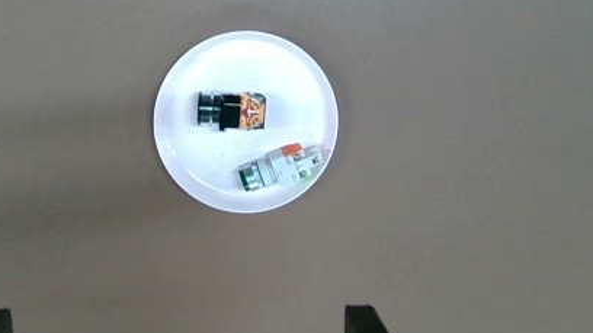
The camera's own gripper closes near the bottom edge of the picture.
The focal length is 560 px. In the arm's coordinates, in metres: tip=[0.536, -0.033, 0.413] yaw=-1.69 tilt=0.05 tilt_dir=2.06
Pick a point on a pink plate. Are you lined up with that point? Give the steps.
Pink plate: pixel (246, 60)
Spot straight below the gripper: (216, 115)
Offset right in the image: about 0.031 m
Offset up in the image: about 0.053 m
Image right, in the arm's axes = (cos(yaw), sin(yaw)) = (cos(-1.69), sin(-1.69)) = (-0.119, -0.993)
Image up, in the arm's axes = (-sin(yaw), cos(yaw)) = (0.993, -0.119)
Move = offset right * image right + offset up * image up = 0.031 * (-0.119, -0.993) + 0.053 * (0.993, -0.119) = (0.049, -0.037) m
Goal = tip + move = (0.536, -0.033) + (0.049, -0.037) = (0.585, -0.070) m
Distance to move = sqrt(0.049^2 + (-0.037)^2) = 0.061 m
Lined up (within 0.02 m)? 0.061 >= 0.02, so no
